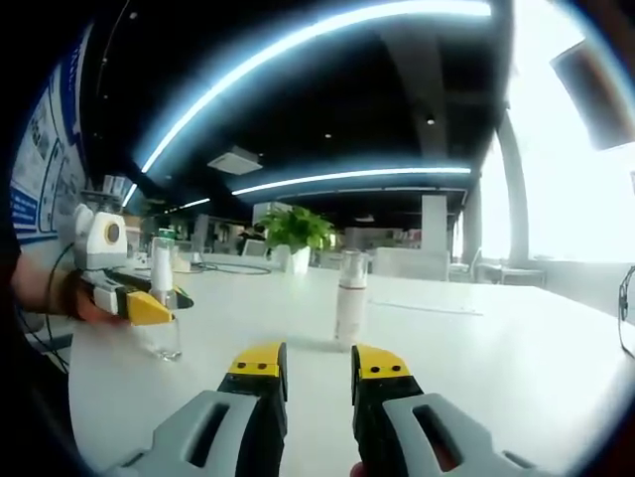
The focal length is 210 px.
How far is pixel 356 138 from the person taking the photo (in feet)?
9.888

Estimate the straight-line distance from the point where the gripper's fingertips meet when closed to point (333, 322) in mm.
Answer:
231

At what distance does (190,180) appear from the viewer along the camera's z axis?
4410 mm

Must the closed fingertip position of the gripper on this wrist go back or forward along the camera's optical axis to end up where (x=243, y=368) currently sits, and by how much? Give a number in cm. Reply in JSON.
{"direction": "back", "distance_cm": 5.4}

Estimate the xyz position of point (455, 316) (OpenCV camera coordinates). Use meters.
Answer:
(0.274, 0.152, 0.372)

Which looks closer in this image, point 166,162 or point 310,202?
point 166,162

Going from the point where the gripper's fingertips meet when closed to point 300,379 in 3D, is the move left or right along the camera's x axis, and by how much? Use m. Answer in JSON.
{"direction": "left", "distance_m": 0.037}

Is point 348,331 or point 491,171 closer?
point 348,331

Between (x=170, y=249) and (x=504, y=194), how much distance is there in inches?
124.68

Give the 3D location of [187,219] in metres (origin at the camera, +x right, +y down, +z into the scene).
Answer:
(-3.794, -0.706, 4.779)

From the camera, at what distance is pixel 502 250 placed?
6.830ft

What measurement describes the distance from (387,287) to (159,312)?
70.6 centimetres

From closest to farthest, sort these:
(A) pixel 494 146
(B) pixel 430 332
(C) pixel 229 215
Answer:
(B) pixel 430 332 < (A) pixel 494 146 < (C) pixel 229 215

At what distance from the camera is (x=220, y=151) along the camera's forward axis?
11.081 feet

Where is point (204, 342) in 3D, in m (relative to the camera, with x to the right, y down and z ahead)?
(-0.148, 0.118, 0.205)

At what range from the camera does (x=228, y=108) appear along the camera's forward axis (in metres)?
2.313

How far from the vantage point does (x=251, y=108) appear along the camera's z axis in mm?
2371

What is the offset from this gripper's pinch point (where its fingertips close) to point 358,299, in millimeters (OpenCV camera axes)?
(25, 8, 112)

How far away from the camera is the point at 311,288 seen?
2.083 feet

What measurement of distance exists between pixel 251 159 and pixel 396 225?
11.913 ft

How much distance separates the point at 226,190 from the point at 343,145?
3.338m

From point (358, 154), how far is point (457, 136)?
1.747m

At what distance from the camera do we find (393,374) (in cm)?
7.1

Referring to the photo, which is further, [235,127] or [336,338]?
[235,127]

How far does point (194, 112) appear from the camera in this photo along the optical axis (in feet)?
6.656

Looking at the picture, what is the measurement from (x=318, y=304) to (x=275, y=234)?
535 millimetres

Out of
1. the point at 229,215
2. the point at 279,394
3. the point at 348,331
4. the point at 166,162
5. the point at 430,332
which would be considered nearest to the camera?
the point at 279,394
